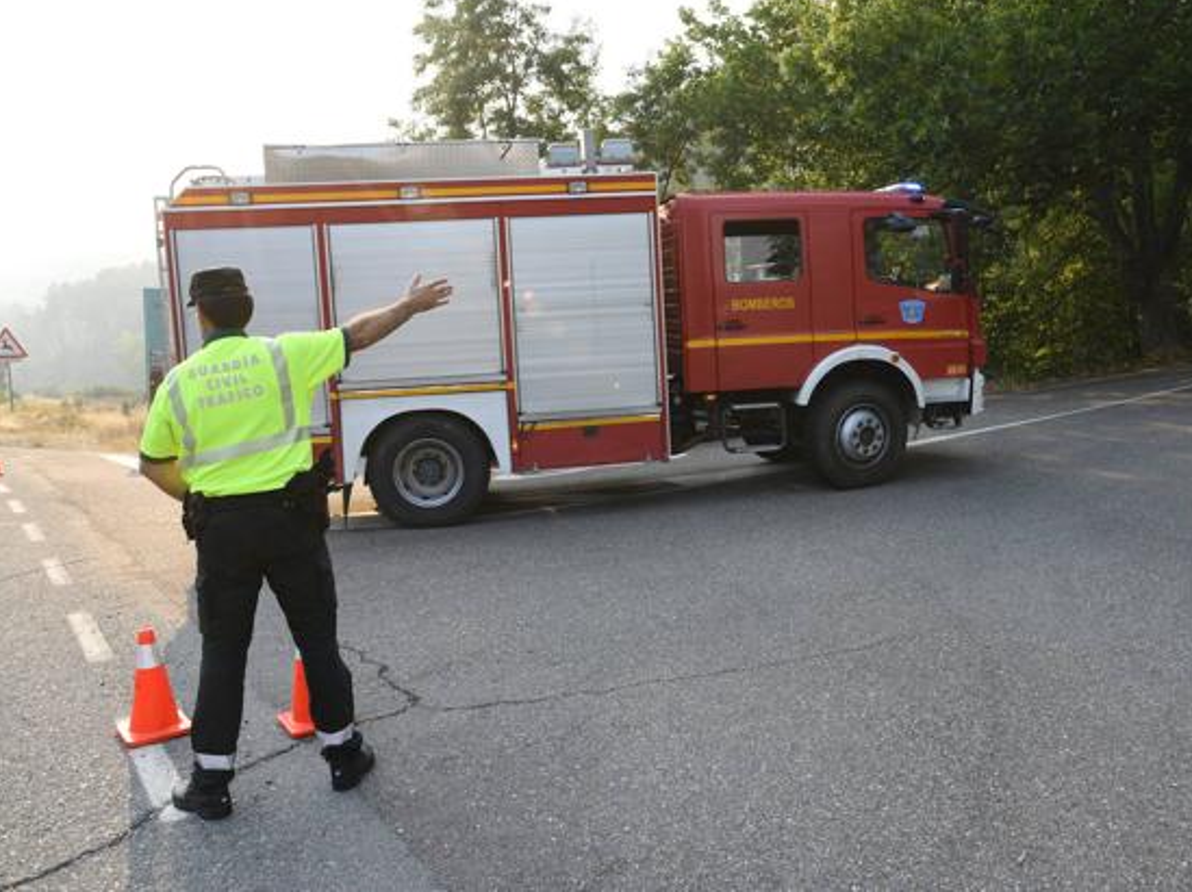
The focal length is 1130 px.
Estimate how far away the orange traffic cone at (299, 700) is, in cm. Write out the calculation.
Edge pixels: (297, 653), (311, 737)
True span ~ 34.4 cm
Span in the image = sqrt((311 - 297)**2 + (737 - 653)**2) = 85 px
Distance from the camera = focal length * true span / span in the image = 1130 * 34.4 / 85 = 457.3 cm
